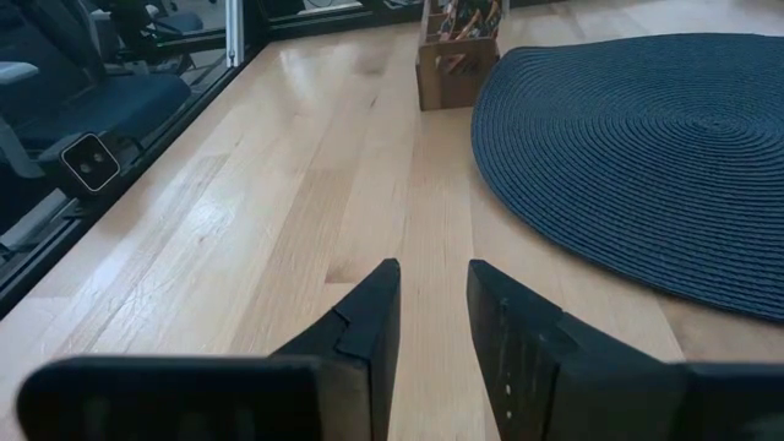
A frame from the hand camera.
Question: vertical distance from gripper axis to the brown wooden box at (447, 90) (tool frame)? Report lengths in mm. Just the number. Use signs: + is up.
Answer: 38

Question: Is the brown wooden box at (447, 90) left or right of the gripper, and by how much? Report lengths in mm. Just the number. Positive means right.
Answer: 43

